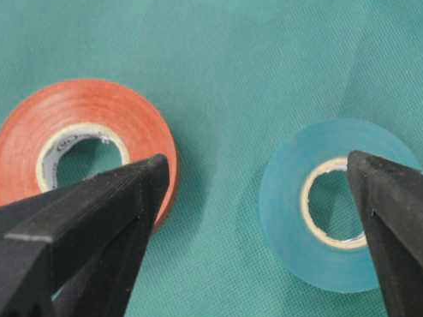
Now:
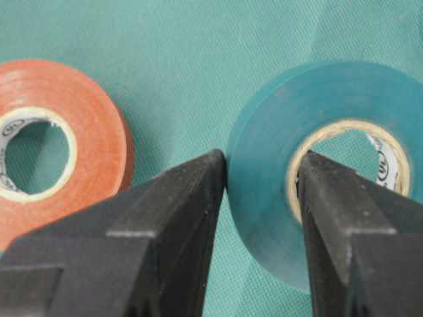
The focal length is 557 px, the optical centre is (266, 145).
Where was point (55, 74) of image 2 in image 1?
[110, 93]
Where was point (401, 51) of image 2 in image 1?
out of view
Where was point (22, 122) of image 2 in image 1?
[75, 138]
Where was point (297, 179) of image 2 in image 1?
moved
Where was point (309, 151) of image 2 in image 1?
moved
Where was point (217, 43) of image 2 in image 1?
[260, 67]
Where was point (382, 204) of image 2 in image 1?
on the gripper
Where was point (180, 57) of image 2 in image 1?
[225, 80]
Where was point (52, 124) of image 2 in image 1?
[103, 141]
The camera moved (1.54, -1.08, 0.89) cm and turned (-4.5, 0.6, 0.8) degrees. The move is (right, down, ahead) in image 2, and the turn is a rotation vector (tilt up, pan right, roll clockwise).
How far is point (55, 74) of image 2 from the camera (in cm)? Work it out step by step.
In image 1: (110, 93)
Lens distortion: small
Corrected for the turn = (110, 93) rotated by (4.5, -0.6, -0.8) degrees = (101, 50)
Shift in x = 101 - 55 = 46 px
Pixels from centre = 101 - 266 = -165 px
Depth = (focal length × move right - pixels from centre × move ahead) / shift = (557 × 1.54 - (-165) × 0.89) / 46 = (857.78 - (-146.85)) / 46 = 1004.63 / 46 = 21.8 cm
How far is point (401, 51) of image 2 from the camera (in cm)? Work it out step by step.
In image 1: out of view, so can't triangulate
Depth by eye ≈ 25.0 cm
